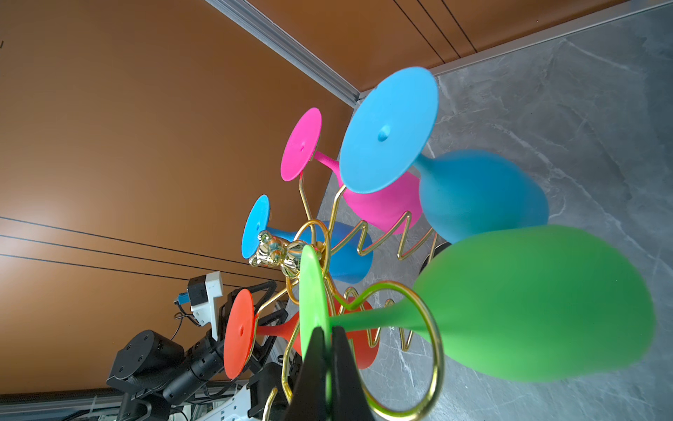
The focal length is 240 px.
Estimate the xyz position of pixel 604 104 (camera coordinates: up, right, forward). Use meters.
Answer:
(0.117, 0.348, 0.297)

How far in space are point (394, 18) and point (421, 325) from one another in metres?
0.58

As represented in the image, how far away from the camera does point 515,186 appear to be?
0.18 meters

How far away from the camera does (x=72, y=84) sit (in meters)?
0.50

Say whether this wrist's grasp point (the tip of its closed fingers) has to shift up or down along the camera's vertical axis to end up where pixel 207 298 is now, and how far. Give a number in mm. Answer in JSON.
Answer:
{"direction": "down", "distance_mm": 84}

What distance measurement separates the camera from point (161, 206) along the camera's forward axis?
0.62 m

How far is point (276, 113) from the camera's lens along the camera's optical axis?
0.73 m

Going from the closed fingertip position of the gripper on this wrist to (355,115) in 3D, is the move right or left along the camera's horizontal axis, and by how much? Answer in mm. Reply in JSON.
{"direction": "right", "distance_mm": 22}

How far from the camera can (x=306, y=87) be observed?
2.501 feet

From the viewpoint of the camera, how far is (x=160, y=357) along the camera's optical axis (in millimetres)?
327

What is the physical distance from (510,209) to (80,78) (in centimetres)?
78.9

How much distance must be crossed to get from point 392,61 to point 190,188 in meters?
0.63

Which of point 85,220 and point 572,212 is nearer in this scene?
point 572,212

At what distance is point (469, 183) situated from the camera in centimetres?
17.4

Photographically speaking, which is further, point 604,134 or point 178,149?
point 178,149

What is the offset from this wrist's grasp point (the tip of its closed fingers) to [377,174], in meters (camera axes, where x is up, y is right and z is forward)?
(0.066, 0.029, 0.041)

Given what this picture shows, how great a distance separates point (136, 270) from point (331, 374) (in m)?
0.74

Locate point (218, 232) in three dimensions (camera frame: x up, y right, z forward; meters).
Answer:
(-0.081, -0.325, 0.702)

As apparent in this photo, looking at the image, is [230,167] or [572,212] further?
[230,167]

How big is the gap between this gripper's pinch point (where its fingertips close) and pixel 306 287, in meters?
0.04

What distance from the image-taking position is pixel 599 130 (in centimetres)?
29.3

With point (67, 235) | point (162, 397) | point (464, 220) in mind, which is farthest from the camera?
point (67, 235)

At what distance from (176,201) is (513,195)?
712 mm

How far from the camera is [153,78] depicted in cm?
56.8

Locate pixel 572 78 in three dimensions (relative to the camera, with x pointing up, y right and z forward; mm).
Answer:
(164, 343, 331)

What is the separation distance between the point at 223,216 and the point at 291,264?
0.59 m

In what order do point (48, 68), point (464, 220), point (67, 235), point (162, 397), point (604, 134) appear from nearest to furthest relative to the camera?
point (464, 220)
point (604, 134)
point (162, 397)
point (48, 68)
point (67, 235)
